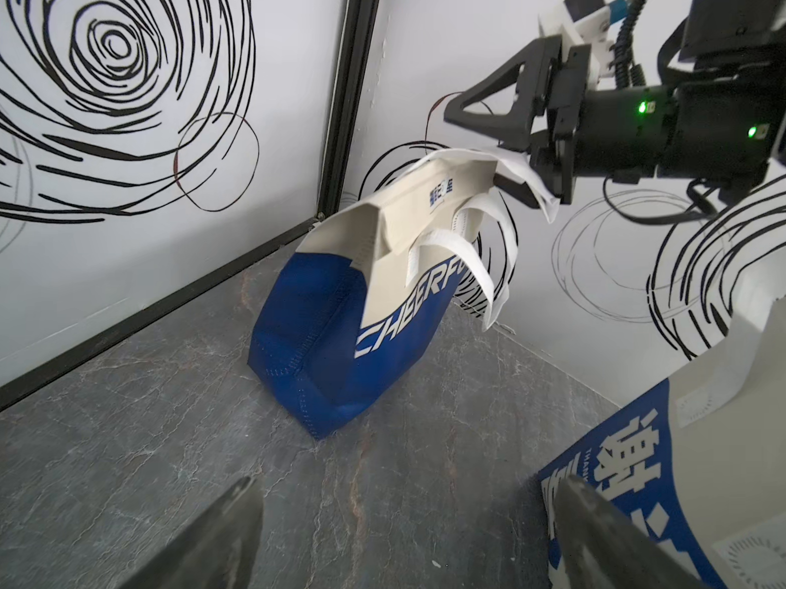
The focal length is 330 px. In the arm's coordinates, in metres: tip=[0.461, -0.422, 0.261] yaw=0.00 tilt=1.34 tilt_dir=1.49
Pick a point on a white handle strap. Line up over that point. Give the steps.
White handle strap: pixel (526, 175)
Where the gripper would land: below the picture
Error right in the picture: about 0.091 m
Error up in the picture: about 0.220 m
Picture right, in the arm's axes = (cos(yaw), sin(yaw)) = (cos(0.00), sin(0.00)) = (1.000, 0.000)
Picture up, in the arm's axes = (-sin(yaw), cos(yaw)) = (0.000, 1.000)
Move = error right * picture right + error up * picture up = 0.091 * (1.000, 0.000) + 0.220 * (0.000, 1.000) = (0.091, 0.220) m
Target = tip + move = (0.461, -0.422) + (0.091, 0.220) = (0.552, -0.202) m
Distance to move = sqrt(0.091^2 + 0.220^2) = 0.238 m
Lined up before the move (within 0.02 m)? 0.238 >= 0.02, so no
